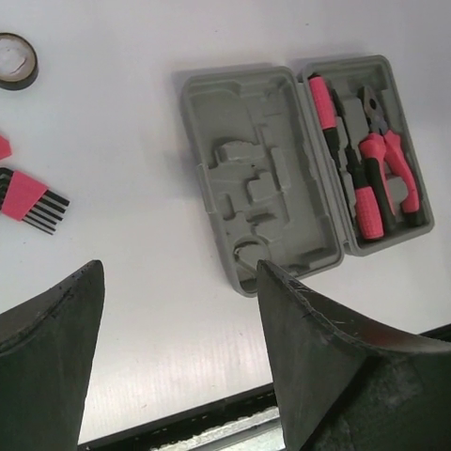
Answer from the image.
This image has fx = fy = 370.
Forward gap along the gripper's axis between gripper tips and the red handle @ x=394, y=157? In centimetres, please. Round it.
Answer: 23 centimeters forward.
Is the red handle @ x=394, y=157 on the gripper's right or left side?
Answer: I'm going with right.
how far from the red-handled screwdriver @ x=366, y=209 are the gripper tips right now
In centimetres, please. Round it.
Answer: About 29 centimeters straight-line.
